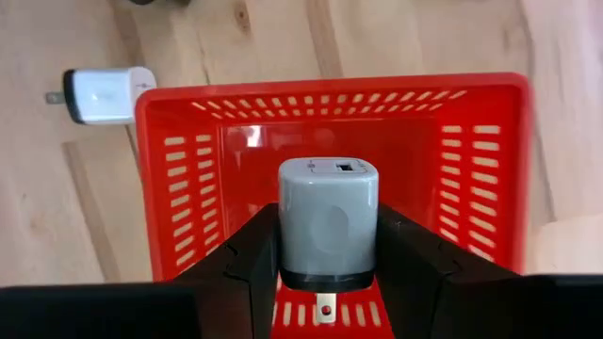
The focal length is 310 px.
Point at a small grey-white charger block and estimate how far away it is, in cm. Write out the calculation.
Location: (328, 221)
Opposite edges: (280, 225), (376, 225)
Span in pixels = 376 - 280 = 96 px
Real span: about 2.6 cm
Distance from the camera = focal length * real span / span in pixels = 310 * 2.6 / 96 = 8.4 cm
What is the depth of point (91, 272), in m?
0.201
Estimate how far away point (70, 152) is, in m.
0.188
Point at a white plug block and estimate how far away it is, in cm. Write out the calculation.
Location: (104, 94)
Opposite edges: (100, 69), (100, 123)
Span in pixels = 123 - 69 = 54 px
Real span: about 2.8 cm
Distance from the camera = focal length * real span / span in pixels = 310 * 2.8 / 54 = 16.1 cm
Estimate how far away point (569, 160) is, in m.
0.173
